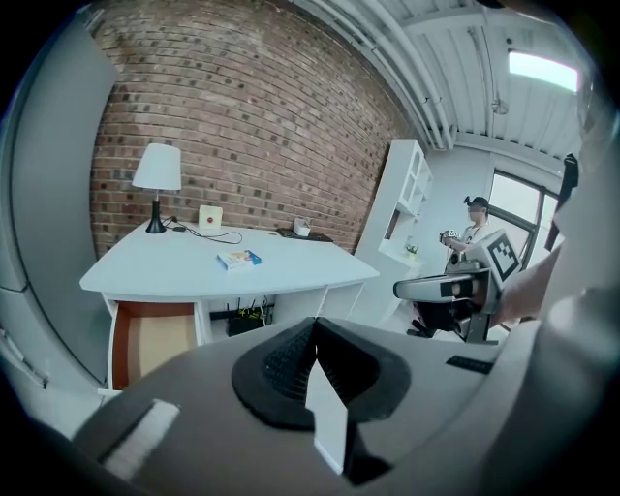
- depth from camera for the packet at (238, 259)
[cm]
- 47.6 centimetres.
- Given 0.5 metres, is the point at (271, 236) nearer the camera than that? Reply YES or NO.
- NO.
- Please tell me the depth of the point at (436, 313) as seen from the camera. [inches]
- 6.8 inches.
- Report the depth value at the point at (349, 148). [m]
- 1.078 metres.
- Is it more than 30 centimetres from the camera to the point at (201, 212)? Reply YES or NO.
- YES.
